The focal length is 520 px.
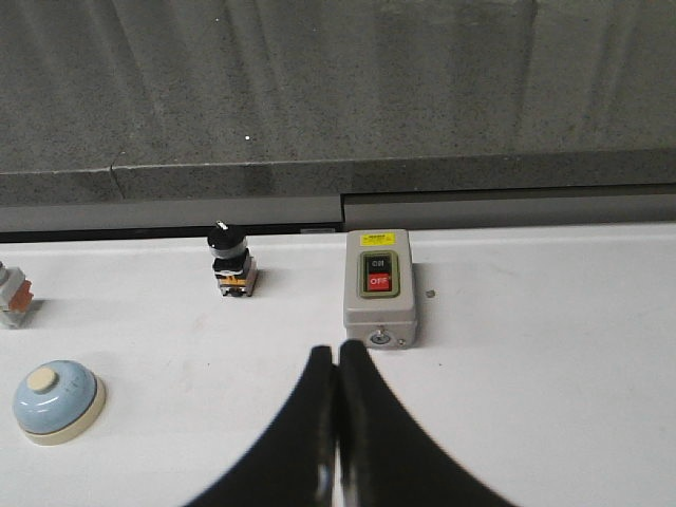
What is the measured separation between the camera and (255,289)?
0.501 metres

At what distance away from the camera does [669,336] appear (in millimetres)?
425

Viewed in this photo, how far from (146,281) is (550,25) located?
0.607 m

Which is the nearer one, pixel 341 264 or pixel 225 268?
pixel 225 268

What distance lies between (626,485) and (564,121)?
0.324m

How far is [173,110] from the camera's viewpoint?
0.593 meters

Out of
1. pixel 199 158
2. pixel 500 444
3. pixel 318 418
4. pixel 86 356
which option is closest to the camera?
pixel 318 418

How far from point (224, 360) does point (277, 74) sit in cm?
37.3

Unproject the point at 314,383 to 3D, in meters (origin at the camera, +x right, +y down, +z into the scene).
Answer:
(-0.004, 0.025, 0.092)

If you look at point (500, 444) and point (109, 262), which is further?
point (109, 262)

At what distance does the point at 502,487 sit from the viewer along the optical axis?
346 mm

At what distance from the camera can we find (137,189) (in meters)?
0.522

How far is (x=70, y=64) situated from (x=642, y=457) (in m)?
0.783

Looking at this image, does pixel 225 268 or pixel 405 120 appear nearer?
pixel 225 268

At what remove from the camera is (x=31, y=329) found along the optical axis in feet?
1.595

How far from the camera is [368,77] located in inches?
24.59

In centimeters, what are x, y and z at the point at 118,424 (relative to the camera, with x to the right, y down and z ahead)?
(-16.6, 14.1, 40.4)

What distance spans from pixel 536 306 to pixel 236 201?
31.0 cm

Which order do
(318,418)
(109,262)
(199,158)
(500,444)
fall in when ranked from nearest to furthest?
(318,418)
(500,444)
(199,158)
(109,262)

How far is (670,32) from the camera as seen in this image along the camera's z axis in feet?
2.165

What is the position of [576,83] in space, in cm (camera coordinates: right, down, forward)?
(26.2, -17.1, 56.9)

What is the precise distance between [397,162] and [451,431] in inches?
9.39

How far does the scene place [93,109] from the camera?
0.611 metres
